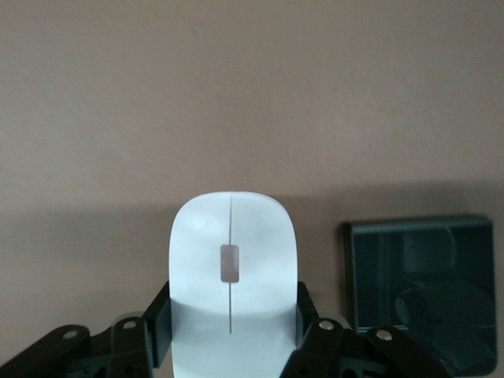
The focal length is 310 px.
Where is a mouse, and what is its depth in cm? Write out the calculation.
Position in the image: (233, 251)
Opposite edges: (169, 284), (296, 284)
Size in the image = 296 - 169 = 127 px
True size: about 5.5 cm
Depth = focal length * true size / size in the image = 310 * 5.5 / 127 = 13.4 cm
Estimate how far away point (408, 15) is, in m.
0.162
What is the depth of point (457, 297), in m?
0.153
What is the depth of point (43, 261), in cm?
17.9
